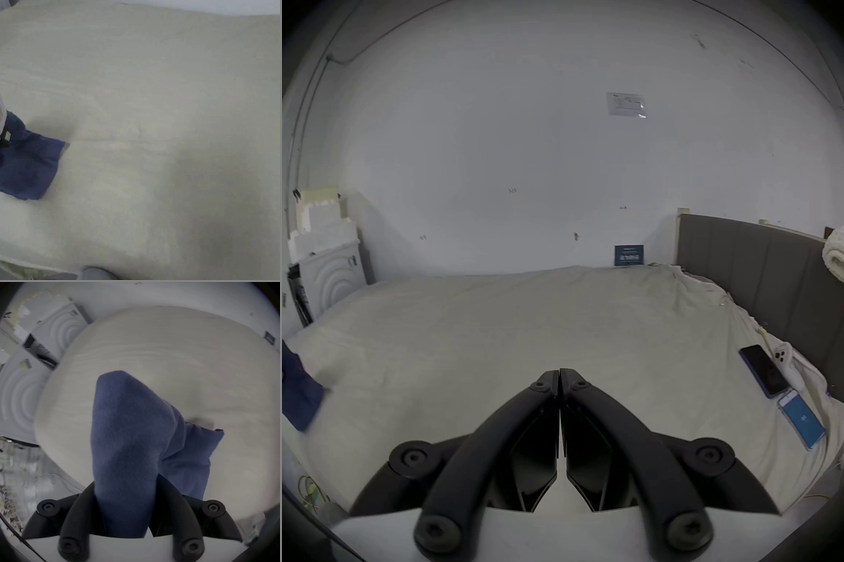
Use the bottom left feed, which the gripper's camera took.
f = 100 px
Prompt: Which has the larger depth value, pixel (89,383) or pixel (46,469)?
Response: Pixel (46,469) lies farther out.

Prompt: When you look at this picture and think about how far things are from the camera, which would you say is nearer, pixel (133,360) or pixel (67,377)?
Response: Going with pixel (133,360).

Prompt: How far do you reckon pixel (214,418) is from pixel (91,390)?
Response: About 344 millimeters, straight-line.

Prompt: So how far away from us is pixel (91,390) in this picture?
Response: I'd say 294 millimeters.

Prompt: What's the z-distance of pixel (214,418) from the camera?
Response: 183 millimeters or so.

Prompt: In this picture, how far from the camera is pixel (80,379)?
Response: Roughly 329 millimeters.

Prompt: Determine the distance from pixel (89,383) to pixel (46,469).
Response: 1481 millimeters or so.

